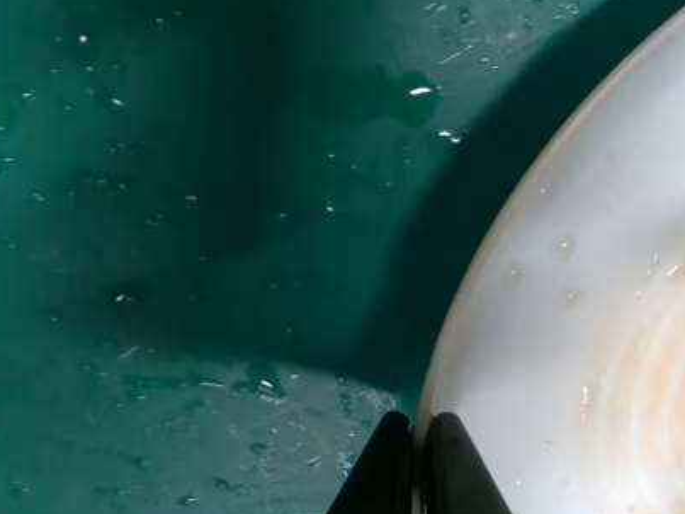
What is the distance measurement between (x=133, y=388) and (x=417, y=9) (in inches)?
3.25

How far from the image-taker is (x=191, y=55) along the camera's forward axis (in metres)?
0.088

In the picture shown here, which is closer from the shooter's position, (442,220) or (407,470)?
(407,470)

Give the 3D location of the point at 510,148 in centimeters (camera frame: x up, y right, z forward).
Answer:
(1.9, 2.9, 9.3)

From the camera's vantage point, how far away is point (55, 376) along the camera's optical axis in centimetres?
10.5

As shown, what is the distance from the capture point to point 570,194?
0.297 ft

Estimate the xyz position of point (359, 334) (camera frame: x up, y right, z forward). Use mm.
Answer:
(-14, 3, 104)

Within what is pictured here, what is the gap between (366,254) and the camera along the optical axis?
9.8cm

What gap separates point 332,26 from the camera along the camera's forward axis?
8.6cm

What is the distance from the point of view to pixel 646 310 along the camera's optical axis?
0.098 meters

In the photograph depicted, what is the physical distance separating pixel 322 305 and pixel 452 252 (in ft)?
0.084

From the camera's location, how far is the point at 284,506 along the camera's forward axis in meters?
0.116

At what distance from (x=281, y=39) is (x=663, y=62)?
6.3 centimetres

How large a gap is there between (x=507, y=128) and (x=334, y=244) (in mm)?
36

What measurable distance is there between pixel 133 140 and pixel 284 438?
0.200 feet

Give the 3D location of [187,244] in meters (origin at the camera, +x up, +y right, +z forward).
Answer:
(0.002, -0.026, 0.097)

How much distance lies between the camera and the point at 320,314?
0.102 m

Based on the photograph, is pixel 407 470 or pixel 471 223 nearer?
pixel 407 470

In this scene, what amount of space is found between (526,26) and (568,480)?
8.8 centimetres

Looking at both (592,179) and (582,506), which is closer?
(592,179)

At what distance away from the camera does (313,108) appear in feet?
0.296
